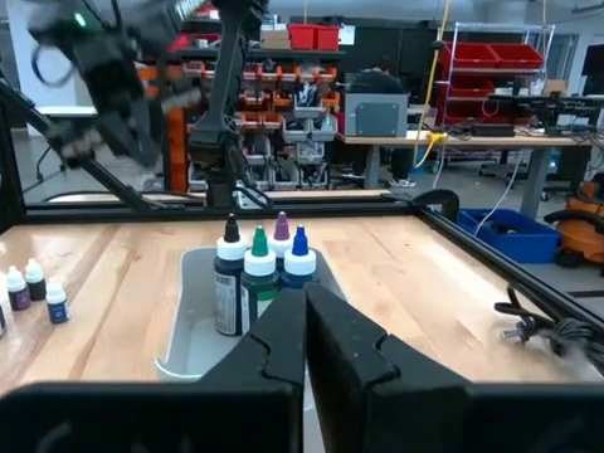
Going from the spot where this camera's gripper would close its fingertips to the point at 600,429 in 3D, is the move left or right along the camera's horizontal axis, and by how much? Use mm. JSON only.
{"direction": "right", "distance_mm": 26}

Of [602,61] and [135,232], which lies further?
[602,61]

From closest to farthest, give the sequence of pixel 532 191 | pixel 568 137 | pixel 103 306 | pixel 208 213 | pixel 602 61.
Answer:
pixel 103 306
pixel 208 213
pixel 568 137
pixel 532 191
pixel 602 61

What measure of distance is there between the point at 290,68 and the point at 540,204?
229.5 cm

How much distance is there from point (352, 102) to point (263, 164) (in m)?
0.589

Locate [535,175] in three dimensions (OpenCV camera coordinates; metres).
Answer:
(1.557, -0.342, 2.892)

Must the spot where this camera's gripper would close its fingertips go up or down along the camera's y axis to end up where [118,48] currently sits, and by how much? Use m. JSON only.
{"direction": "up", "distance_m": 0.208}

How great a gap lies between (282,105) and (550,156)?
187.4 cm

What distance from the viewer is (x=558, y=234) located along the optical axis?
254.4 centimetres

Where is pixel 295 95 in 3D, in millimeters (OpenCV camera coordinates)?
(-43, -700, 2184)

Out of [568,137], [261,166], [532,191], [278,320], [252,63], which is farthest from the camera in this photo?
[532,191]

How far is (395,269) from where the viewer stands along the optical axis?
0.564m

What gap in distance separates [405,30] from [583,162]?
7.146 ft

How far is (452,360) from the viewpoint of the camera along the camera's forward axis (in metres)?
0.387

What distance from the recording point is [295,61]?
2142 millimetres

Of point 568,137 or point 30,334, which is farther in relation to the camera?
point 568,137

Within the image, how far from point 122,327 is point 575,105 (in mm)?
3978

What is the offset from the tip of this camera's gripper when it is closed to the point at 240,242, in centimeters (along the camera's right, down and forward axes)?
(-5.7, -0.5, 26.2)

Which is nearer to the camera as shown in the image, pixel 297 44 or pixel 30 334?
pixel 30 334

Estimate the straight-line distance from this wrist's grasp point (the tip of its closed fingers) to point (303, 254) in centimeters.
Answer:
24.0

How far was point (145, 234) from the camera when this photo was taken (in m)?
0.644

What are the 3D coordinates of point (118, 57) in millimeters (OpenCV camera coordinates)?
(-193, -178, 411)

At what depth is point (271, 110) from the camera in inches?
86.90

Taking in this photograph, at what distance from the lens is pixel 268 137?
2.286m

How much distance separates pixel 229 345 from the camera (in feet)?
1.250

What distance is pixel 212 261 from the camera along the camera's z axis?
397mm

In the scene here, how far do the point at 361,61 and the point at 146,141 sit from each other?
14.581 feet
